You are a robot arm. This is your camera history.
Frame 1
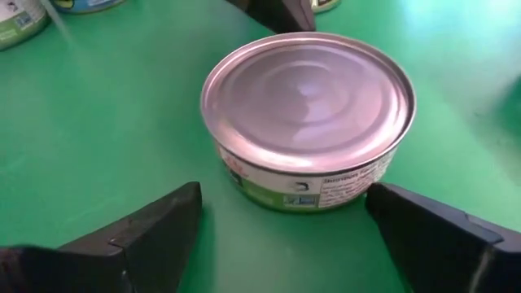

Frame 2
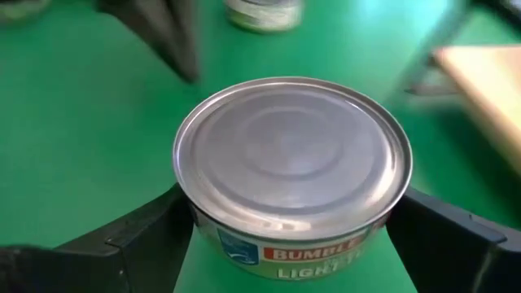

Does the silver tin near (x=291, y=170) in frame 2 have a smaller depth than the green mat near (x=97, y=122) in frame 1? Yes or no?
Yes

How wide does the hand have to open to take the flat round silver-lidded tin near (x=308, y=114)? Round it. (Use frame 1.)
Approximately 8 centimeters

